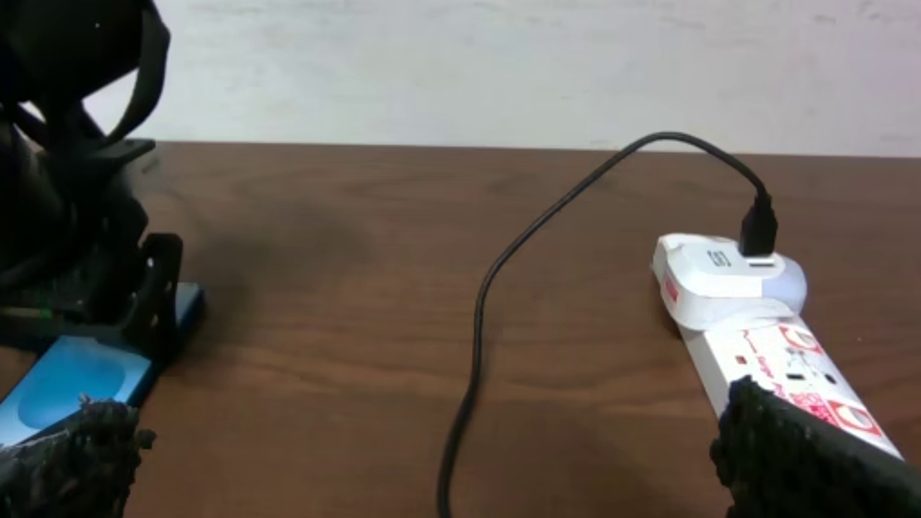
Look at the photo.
Query: Is the black plug beyond where the jaws end up after a 20 in advance along their pointing direction?
Result: No.
Query: What is the lateral distance, with direction, from the gripper tips to the phone?
Result: Left 7.5 in.
Query: left/right distance from the fingertips to the black plug
Result: Right 7.6 in.
Query: What is the remaining forward travel for the fingers to reach the phone?
Result: 7.9 in.
